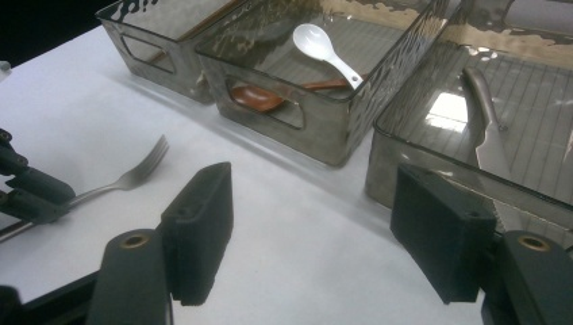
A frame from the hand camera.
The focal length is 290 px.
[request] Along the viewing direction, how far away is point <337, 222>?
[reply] That's 22.6 centimetres.
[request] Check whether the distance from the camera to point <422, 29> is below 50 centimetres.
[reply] yes
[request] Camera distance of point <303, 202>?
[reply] Point <303, 202> sits about 24.0 centimetres away.
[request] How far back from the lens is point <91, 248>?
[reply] Around 23.2 centimetres.
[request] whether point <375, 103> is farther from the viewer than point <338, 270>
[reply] yes
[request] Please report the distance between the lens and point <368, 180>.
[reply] That's 22.5 centimetres.
